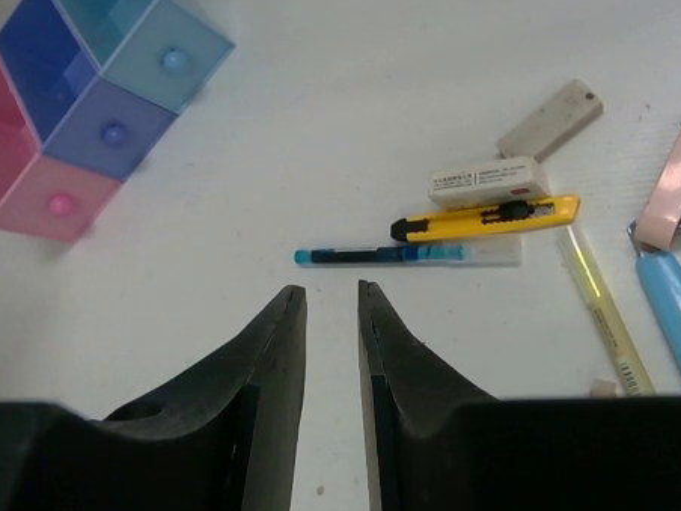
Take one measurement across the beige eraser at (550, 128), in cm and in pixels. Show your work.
Real size ~ 2.4 cm
Opposite edges: (534, 108), (563, 143)
Size in pixels = sqrt((563 - 534)**2 + (143 - 108)**2) = 45 px
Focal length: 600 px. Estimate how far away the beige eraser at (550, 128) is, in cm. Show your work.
Depth = focal length * real size / size in pixels = 600 * 2.4 / 45 = 32.0 cm
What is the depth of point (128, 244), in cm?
47.2
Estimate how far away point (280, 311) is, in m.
0.120
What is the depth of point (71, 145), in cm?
43.9
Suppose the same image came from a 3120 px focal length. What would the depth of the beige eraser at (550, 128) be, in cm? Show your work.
Depth = focal length * real size / size in pixels = 3120 * 2.4 / 45 = 166.4 cm
